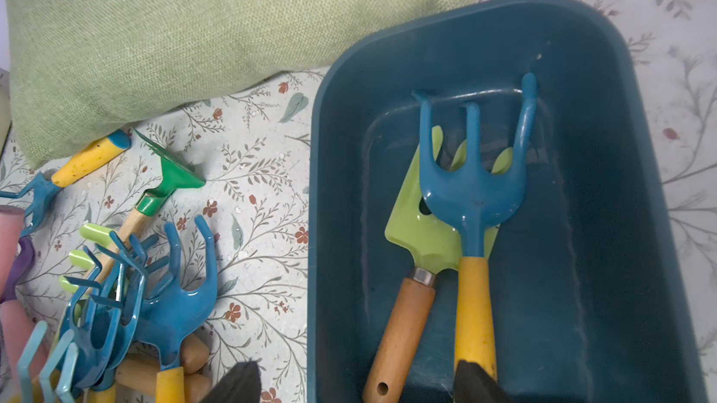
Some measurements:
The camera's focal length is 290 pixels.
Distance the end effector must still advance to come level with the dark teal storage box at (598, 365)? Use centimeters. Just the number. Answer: 4.7
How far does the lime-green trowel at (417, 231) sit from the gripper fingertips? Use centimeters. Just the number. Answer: 12.2
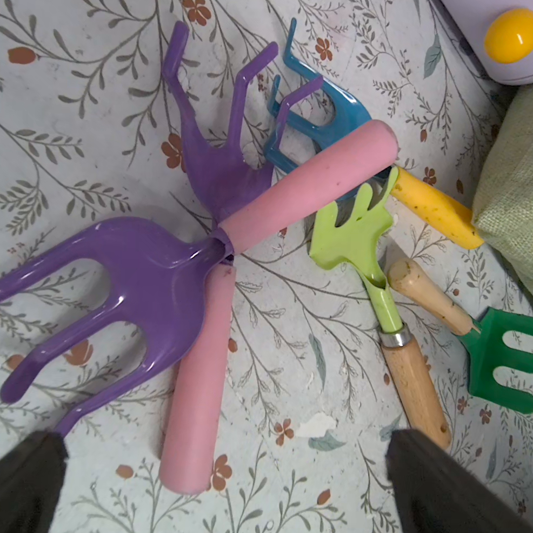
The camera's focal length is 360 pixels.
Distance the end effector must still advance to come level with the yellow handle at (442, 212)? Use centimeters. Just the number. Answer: 17.2
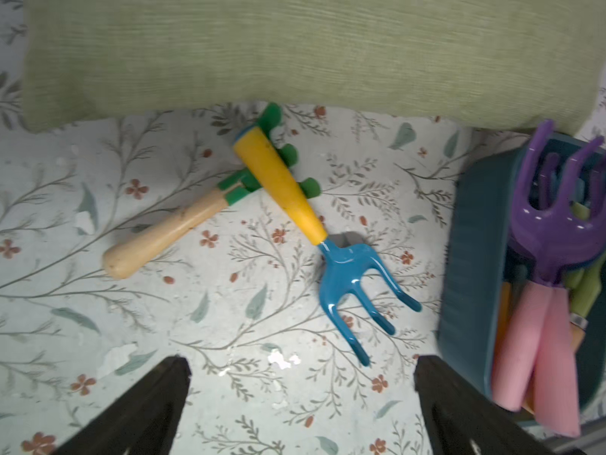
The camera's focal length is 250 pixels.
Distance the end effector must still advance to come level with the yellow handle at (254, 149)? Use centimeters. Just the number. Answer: 13.4
